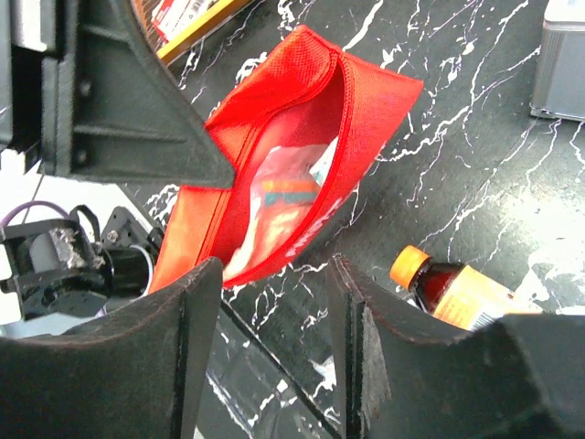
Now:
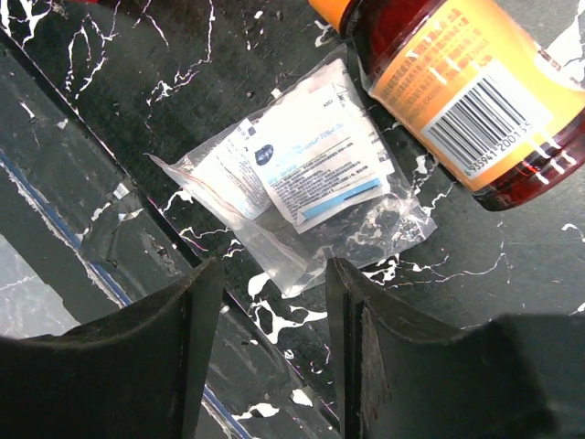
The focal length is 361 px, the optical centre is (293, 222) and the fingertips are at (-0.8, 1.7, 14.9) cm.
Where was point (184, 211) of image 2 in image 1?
[327, 397]
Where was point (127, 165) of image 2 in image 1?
[288, 367]
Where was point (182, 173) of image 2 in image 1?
[327, 369]
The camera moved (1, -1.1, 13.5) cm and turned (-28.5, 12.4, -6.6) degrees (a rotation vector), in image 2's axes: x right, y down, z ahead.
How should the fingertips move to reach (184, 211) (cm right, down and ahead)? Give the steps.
Same point in image 1: (327, 397)
Lens distortion: small
Corrected for the turn = (327, 397) rotated by (28.5, -12.4, 6.6) degrees = (239, 204)
Parallax in x = 239 - 184 = 55 px
Pixels from centre = 239 - 293 = -54 px
Depth = (focal length * move right - pixels from centre * move ahead) / parallax = (361 * 1 - (-54) * 13.5) / 55 = (361 - (-729)) / 55 = 1090 / 55 = 19.8 cm
Right of the camera = (x - centre x) * depth / focal length = (184 - 293) * 19.8 / 361 = -6.0 cm
Down from the camera = (y - centre y) * depth / focal length = (211 - 222) * 19.8 / 361 = -0.6 cm
From the fingertips = (right, down, depth) - fingertips = (-6.0, -0.6, 19.8) - (-0.8, 1.7, 14.9) = (-5.2, -2.3, 4.9) cm
Would the fingertips close on that exact spot? no
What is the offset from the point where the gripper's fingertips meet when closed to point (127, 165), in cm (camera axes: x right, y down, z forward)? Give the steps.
Same point in image 1: (288, 367)
Lens distortion: small
Corrected for the turn = (288, 367) rotated by (28.5, -12.4, 6.6) degrees = (204, 175)
Parallax in x = 204 - 127 = 77 px
Pixels from centre = 204 - 293 = -89 px
Depth = (focal length * move right - pixels from centre * move ahead) / parallax = (361 * 1 - (-89) * 13.5) / 77 = (361 - (-1201.5)) / 77 = 1562.5 / 77 = 20.3 cm
Right of the camera = (x - centre x) * depth / focal length = (127 - 293) * 20.3 / 361 = -9.3 cm
Down from the camera = (y - centre y) * depth / focal length = (165 - 222) * 20.3 / 361 = -3.2 cm
From the fingertips = (right, down, depth) - fingertips = (-9.3, -3.2, 20.3) - (-0.8, 1.7, 14.9) = (-8.5, -4.9, 5.4) cm
Would the fingertips close on that exact spot? no
